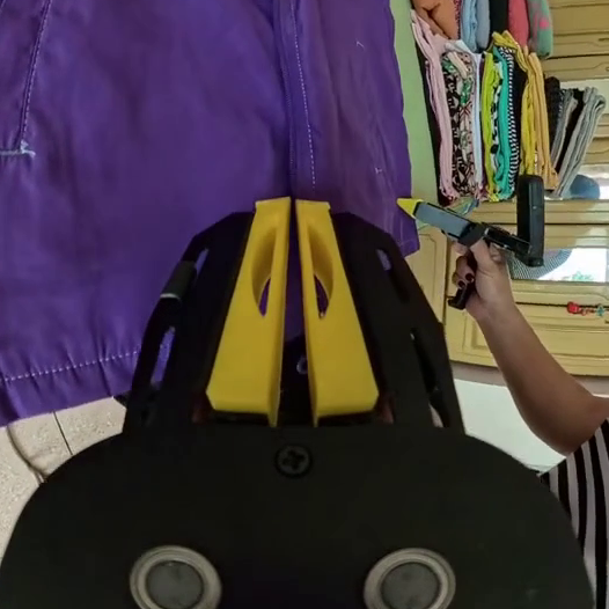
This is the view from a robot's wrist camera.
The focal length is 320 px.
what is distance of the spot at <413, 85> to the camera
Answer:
0.473 meters
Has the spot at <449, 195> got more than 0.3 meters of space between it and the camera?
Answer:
Yes
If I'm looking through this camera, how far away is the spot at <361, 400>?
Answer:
0.070 meters
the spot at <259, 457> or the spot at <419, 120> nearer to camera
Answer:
The spot at <259, 457>
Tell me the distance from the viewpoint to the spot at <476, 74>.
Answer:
0.477 meters
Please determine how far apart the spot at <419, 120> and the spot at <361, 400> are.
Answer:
0.587 meters
